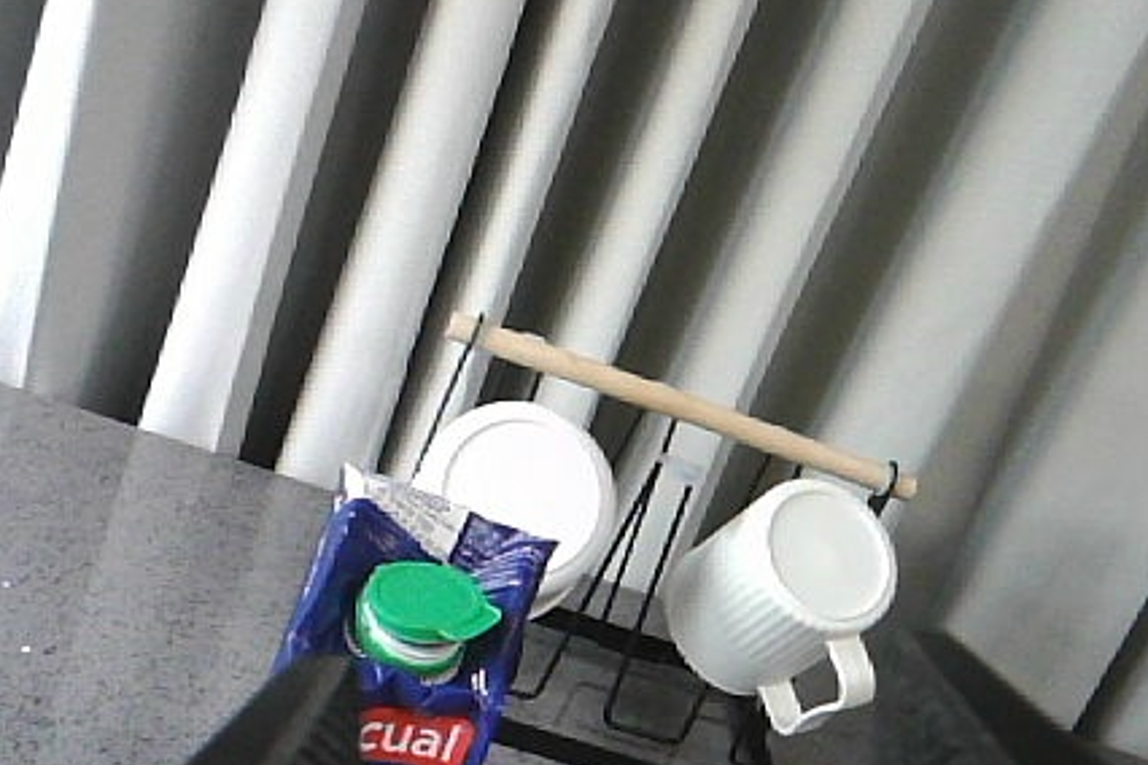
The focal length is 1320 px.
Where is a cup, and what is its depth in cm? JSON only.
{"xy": [782, 591], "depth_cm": 58.8}
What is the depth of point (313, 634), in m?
0.323
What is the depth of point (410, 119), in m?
0.735
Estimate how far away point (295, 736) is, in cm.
9.6
